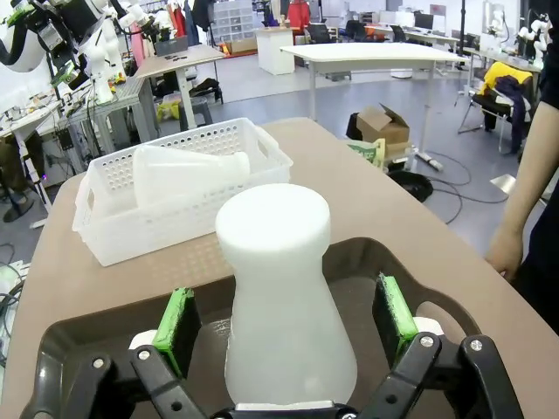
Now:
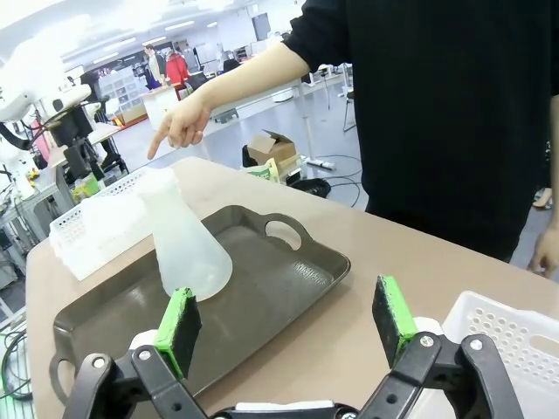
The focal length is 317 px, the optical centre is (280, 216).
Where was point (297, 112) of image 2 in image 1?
[415, 95]
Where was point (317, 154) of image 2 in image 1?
[426, 147]
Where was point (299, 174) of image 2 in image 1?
[403, 163]
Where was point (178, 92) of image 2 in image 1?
[295, 36]
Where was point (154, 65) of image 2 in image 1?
[276, 4]
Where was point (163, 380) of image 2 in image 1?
on the gripper
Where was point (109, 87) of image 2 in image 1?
[224, 14]
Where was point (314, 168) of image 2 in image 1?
[420, 163]
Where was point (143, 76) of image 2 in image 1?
[262, 12]
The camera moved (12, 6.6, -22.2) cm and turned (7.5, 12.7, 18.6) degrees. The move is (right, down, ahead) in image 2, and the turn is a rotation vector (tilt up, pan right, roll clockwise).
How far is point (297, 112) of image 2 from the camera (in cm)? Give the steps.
Same point in image 1: (415, 95)
Lens distortion: too large to triangulate
Estimated depth ≈ 443.1 cm
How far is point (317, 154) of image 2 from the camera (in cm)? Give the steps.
Same point in image 1: (426, 147)
Lens distortion: too large to triangulate
Estimated depth ≈ 294.8 cm
